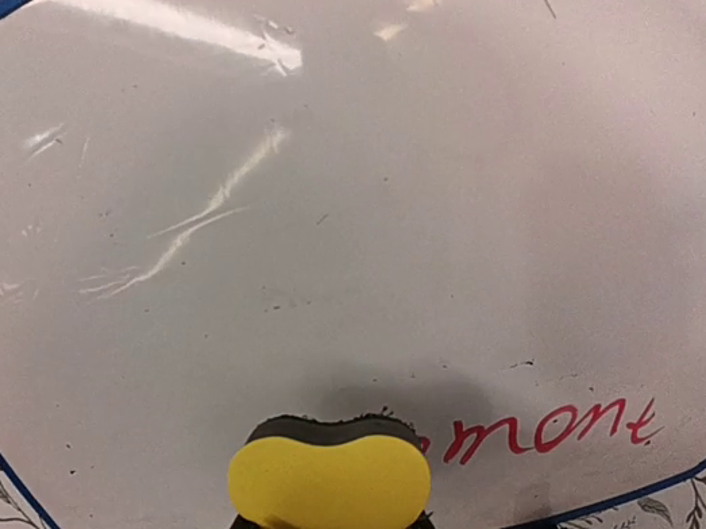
1. At which pixel can you see a whiteboard, and how far away, in centimetres?
(299, 217), 10 centimeters
2. how far away is the surface at (85, 22) from the camera in this shot
Use centimetres. Reply in plain English.
The photo places the surface at (85, 22) at a depth of 8 centimeters.
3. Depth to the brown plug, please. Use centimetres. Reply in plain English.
The camera can't see the brown plug from here.
4. Of the surface at (346, 446) and the surface at (208, 307), which is a longer way from the camera? Reply in plain English.
When the surface at (346, 446) and the surface at (208, 307) are compared by camera distance, the farther is the surface at (208, 307).
